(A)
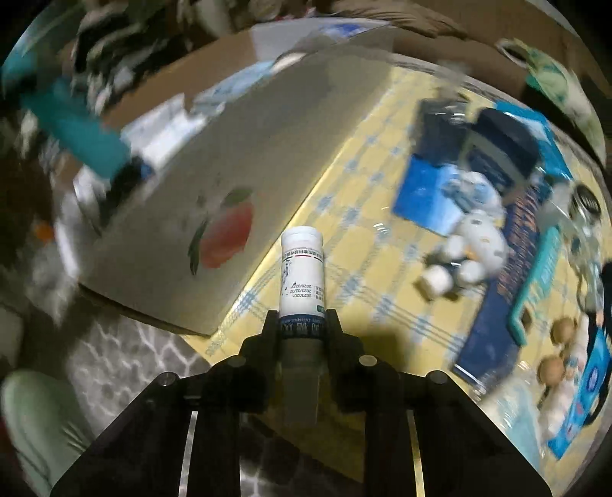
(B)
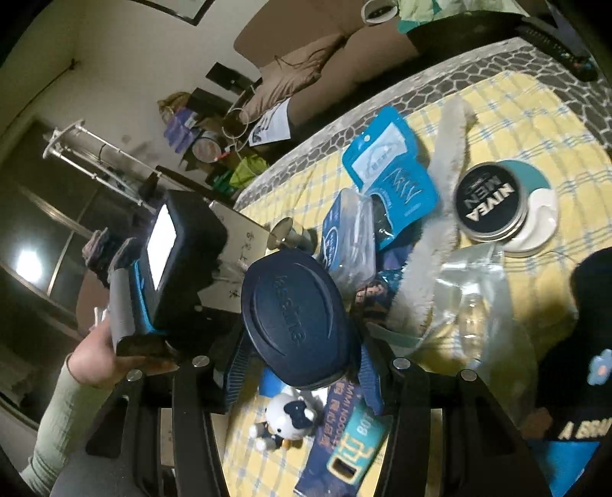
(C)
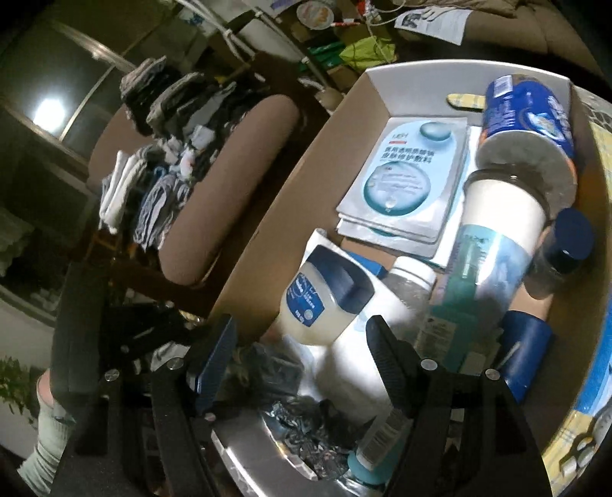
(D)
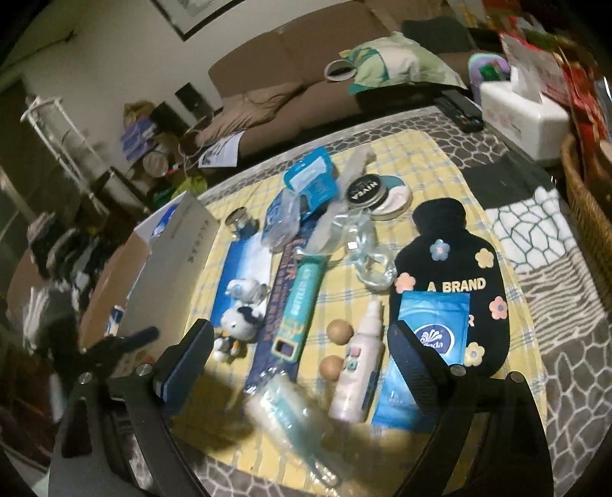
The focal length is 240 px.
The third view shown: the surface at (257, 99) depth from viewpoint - 70.2 cm.
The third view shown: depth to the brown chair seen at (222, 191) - 64.3 cm.
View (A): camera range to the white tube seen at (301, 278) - 12.1 cm.
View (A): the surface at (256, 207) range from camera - 13.4 cm.
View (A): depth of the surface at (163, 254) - 8.7 cm.
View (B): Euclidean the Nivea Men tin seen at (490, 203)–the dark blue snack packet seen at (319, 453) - 22.2 cm.
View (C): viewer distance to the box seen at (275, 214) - 21.2 cm.
